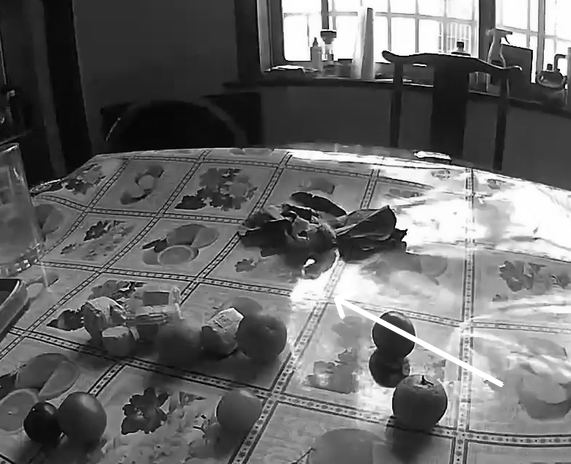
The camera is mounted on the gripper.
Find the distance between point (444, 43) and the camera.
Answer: 1.66 m
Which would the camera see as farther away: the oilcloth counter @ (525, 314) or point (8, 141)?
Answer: point (8, 141)
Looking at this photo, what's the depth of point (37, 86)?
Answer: 1.58 m
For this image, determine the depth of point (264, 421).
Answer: 0.26 m
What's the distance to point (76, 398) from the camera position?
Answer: 0.25 m
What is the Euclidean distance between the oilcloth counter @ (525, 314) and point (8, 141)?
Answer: 1.74 m
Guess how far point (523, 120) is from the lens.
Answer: 1.41 m
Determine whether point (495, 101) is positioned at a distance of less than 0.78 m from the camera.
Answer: no
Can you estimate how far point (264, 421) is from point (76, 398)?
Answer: 0.12 m
